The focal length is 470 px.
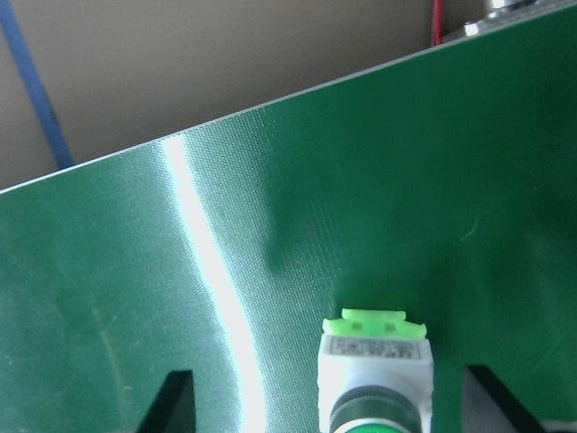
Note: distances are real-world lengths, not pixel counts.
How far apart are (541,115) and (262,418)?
16.2cm

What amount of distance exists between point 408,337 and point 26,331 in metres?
0.167

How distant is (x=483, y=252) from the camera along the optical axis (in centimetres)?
16.9

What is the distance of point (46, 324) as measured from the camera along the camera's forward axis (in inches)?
8.19

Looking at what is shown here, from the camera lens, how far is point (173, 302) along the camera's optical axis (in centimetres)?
19.4

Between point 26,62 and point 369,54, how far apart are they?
0.590 feet

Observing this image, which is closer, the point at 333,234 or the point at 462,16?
the point at 333,234

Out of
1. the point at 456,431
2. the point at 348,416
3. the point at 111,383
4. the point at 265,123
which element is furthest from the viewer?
the point at 111,383

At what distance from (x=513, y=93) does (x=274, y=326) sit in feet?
0.403

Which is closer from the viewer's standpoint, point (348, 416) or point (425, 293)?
point (348, 416)

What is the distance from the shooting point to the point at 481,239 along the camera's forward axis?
6.59 inches

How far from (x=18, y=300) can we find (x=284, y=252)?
0.403ft

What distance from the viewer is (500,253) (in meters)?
0.168

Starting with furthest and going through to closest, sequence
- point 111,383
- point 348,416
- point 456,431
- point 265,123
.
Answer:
point 111,383
point 456,431
point 265,123
point 348,416

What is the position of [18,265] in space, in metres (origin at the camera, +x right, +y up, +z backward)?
(-0.116, -0.021, -0.202)

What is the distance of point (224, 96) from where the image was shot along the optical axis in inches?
9.26

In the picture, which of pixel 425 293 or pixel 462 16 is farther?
pixel 462 16

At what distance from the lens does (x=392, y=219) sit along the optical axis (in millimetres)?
171

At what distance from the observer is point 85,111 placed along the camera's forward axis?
249 mm

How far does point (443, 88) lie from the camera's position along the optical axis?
0.508ft

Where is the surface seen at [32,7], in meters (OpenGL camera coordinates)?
(-0.132, 0.108, -0.238)

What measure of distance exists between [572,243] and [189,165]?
141 millimetres

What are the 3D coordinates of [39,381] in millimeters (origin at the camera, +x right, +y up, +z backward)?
(-115, -76, -217)
